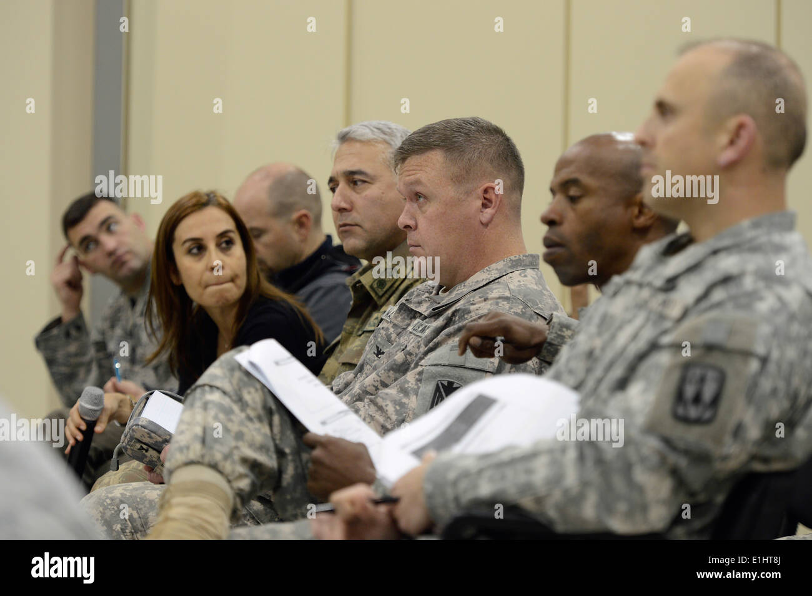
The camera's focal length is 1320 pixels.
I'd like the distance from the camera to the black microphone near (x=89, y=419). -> approx. 221.2cm
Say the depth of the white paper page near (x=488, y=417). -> approx. 144.6cm
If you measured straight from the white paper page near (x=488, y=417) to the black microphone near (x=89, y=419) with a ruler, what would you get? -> approx. 98.8cm
